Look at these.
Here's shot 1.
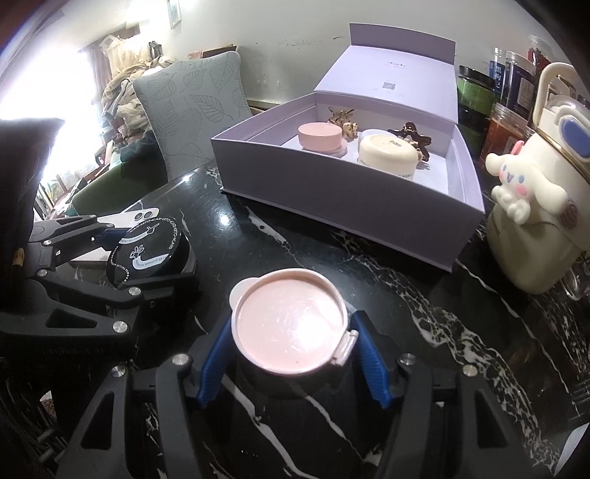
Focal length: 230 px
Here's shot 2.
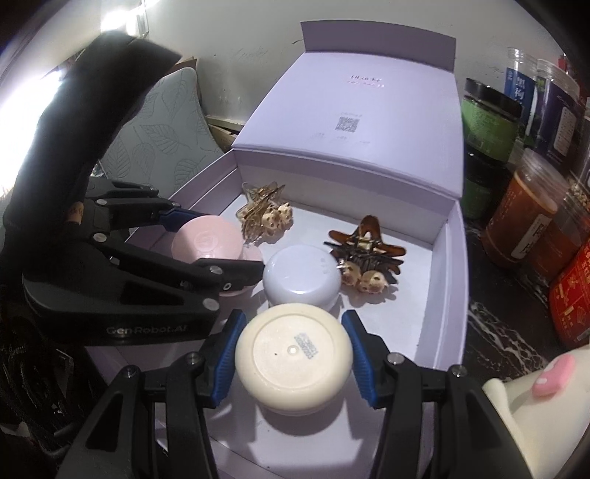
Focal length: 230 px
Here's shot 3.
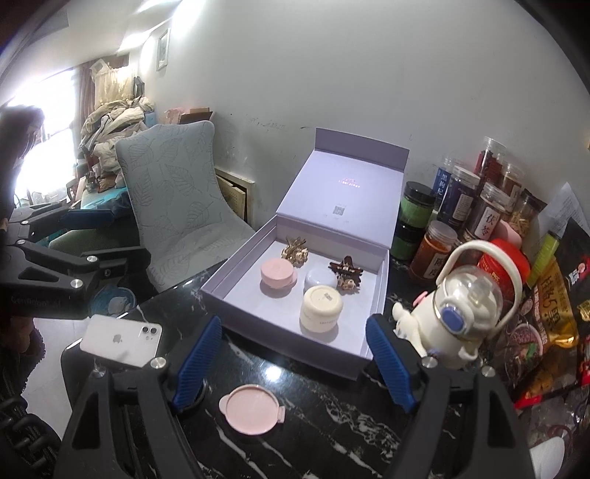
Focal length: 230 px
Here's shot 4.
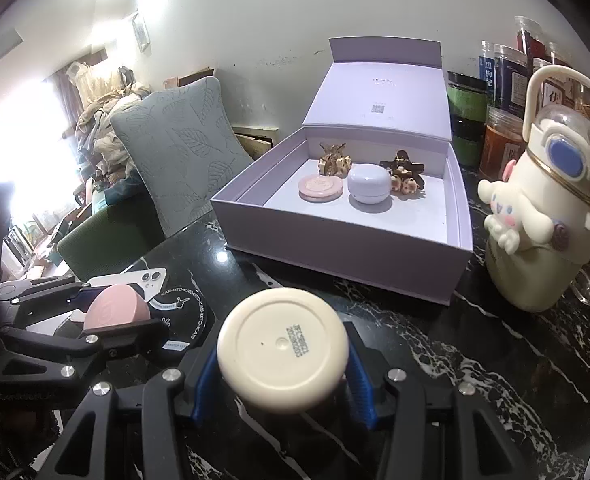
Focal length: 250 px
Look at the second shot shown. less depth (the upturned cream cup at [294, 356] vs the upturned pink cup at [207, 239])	The upturned cream cup.
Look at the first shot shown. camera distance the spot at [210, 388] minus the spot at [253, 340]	-1.2 inches.
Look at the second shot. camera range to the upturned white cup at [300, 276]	5.2 inches.
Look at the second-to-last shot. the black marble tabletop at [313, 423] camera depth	8.0 inches.
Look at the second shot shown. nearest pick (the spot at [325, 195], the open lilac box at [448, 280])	The open lilac box at [448, 280].
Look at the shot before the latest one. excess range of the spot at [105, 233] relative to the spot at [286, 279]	14.9 inches.
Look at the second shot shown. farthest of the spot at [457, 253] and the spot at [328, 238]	The spot at [328, 238].
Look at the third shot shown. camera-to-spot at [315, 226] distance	16.1 inches.
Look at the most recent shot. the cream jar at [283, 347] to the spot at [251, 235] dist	6.0 inches.
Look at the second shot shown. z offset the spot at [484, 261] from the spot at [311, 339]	3.4 inches.
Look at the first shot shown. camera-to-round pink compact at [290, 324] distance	4.3 inches.
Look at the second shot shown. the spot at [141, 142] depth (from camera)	21.0 inches.
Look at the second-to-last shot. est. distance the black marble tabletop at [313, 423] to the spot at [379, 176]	18.5 inches.
